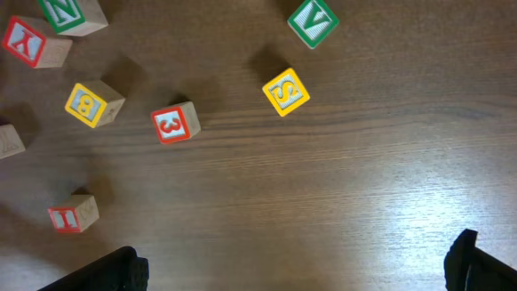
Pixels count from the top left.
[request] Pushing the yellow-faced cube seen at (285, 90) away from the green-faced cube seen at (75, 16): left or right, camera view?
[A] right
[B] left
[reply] A
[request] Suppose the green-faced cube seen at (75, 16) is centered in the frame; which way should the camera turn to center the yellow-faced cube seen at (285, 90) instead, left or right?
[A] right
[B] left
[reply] A
